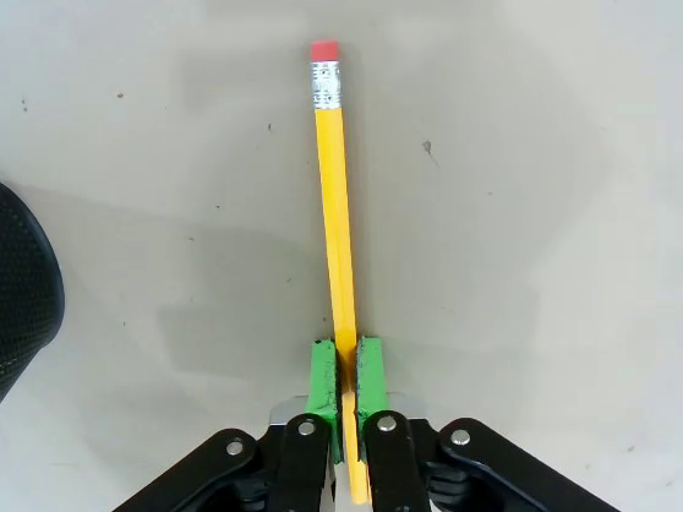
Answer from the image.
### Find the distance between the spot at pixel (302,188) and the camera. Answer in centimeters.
The range from the camera to the spot at pixel (302,188) is 12.3 cm.

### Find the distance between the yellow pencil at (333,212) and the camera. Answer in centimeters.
Along the camera's viewing axis, the yellow pencil at (333,212) is 12.0 cm out.

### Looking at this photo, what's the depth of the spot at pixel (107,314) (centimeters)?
The spot at pixel (107,314) is at a depth of 14.4 cm.

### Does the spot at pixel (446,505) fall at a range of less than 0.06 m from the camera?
nope

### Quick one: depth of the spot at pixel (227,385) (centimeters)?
The spot at pixel (227,385) sits 15.8 cm from the camera.

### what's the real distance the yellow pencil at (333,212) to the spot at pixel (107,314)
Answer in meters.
The distance separating the yellow pencil at (333,212) and the spot at pixel (107,314) is roughly 0.091 m.

